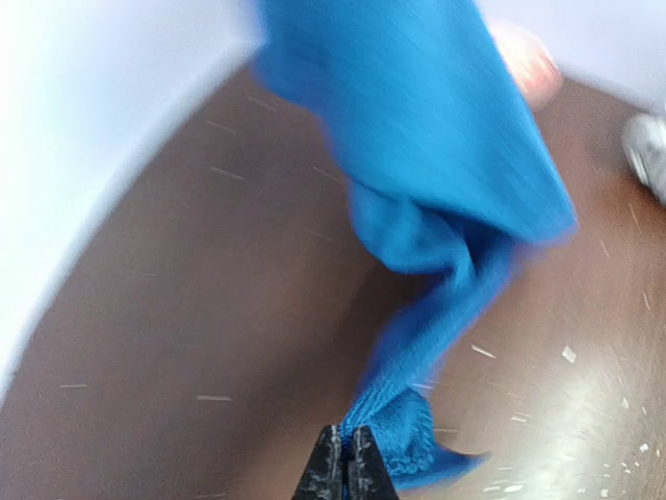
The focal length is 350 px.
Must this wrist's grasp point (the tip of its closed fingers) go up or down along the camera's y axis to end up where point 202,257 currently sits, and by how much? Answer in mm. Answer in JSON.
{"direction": "up", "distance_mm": 56}

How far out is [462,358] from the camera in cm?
25.4

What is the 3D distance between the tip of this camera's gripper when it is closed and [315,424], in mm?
174

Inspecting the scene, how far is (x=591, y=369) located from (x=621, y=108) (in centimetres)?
37.9

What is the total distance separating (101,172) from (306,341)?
0.352 metres

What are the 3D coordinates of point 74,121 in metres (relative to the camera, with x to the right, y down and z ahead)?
(-0.324, -0.168, 0.316)

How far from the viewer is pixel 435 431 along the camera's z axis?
0.232m

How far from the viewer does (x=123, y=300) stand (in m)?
0.337

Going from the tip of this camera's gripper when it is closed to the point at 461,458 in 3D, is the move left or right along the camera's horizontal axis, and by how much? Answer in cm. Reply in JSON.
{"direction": "right", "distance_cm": 8.6}

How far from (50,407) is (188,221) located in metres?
0.288

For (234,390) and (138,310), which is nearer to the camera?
(234,390)

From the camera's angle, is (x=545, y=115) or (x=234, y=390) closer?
(x=234, y=390)

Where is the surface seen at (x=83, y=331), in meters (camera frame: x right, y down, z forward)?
(-0.302, 0.084, 0.329)

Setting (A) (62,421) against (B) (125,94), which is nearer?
(A) (62,421)

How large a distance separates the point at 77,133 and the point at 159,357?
29.1cm

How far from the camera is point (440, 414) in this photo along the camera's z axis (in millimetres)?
237

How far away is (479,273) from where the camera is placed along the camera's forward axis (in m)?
0.247

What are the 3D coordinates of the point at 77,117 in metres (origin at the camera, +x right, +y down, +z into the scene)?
(-0.321, -0.174, 0.317)

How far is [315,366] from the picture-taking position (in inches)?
10.69

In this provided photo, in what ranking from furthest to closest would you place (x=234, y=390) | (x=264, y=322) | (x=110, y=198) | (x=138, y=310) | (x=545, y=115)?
(x=110, y=198)
(x=545, y=115)
(x=138, y=310)
(x=264, y=322)
(x=234, y=390)

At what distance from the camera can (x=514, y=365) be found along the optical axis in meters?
0.243

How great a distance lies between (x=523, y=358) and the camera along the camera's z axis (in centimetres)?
24.3

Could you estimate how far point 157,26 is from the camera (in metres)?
0.351

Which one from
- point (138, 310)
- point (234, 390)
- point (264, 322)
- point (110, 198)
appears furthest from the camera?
point (110, 198)

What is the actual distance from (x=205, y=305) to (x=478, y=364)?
0.247 meters

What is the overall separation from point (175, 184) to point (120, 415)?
0.281 metres

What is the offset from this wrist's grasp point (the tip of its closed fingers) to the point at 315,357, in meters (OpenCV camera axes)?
(-0.022, 0.025, 0.182)
